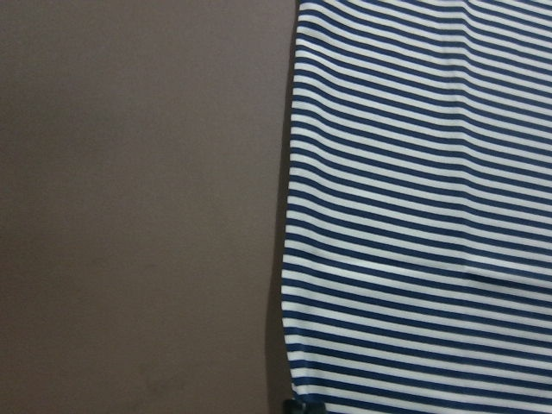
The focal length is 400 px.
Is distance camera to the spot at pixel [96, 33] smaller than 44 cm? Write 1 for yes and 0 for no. 1
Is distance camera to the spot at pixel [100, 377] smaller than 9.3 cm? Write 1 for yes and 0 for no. 0
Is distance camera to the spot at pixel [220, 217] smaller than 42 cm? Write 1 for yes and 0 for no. 1
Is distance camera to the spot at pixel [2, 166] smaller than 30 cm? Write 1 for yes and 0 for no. 1
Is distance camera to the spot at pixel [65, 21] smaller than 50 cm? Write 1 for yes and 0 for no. 1
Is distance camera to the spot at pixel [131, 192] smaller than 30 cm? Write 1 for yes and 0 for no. 1
